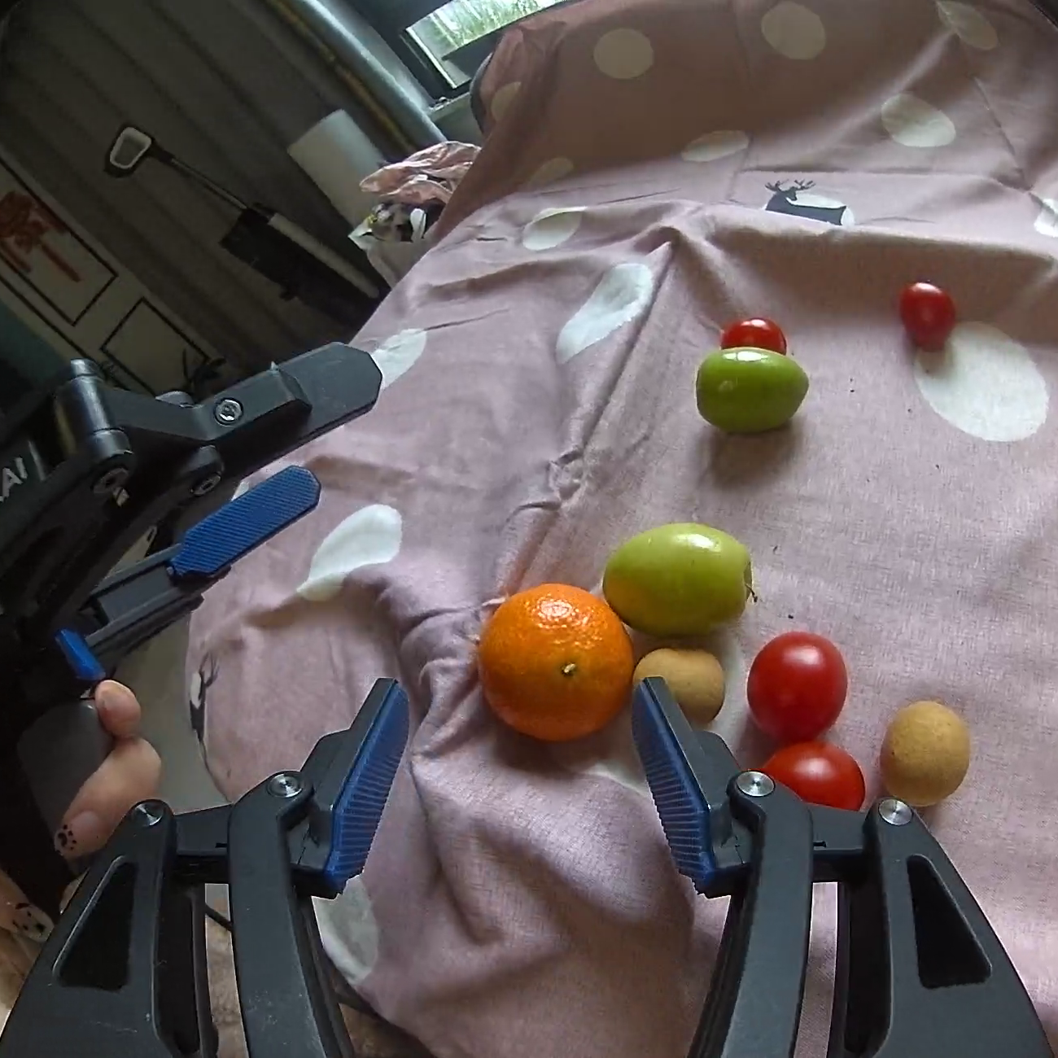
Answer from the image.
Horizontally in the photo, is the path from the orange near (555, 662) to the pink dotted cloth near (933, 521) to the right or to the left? right
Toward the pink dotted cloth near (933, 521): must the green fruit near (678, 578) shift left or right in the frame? right
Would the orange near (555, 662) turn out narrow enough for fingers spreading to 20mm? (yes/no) No.
